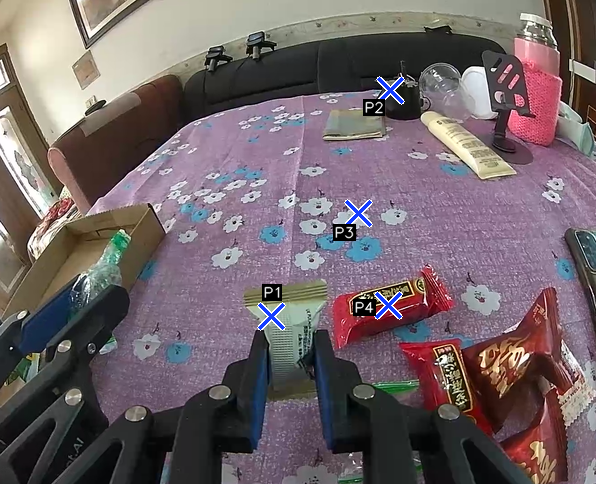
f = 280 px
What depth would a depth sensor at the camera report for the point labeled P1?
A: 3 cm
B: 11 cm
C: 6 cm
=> B
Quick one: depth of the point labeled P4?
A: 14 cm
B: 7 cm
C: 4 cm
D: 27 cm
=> A
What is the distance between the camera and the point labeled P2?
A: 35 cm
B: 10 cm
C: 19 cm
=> A
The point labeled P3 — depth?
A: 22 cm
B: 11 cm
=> A
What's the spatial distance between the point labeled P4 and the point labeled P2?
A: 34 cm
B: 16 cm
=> A
